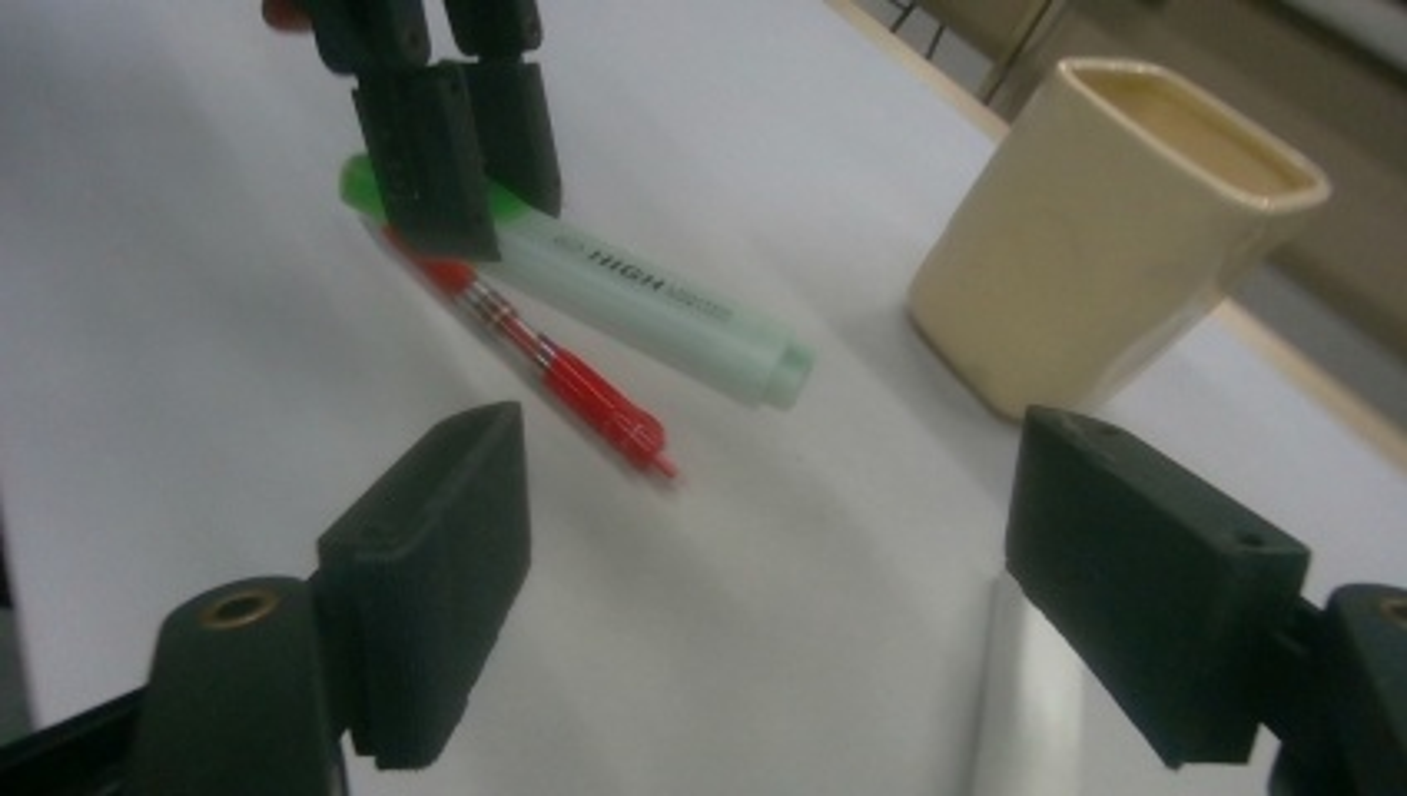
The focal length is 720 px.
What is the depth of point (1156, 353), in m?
0.271
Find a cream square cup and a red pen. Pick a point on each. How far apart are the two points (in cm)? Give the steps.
Cream square cup: pixel (1093, 230), depth ≈ 23.0 cm
Red pen: pixel (575, 383), depth ≈ 21.9 cm
Gap across the image ≈ 17.1 cm
Depth gap = 23.0 - 21.9 = 1.1 cm
Distance = √(gap across the image² + depth gap²) = √(17.1² + 1.1²) = 17.1 cm
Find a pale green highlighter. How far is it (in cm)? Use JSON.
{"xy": [648, 300], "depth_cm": 16.4}
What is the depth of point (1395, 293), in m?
1.232
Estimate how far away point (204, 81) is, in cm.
26.4
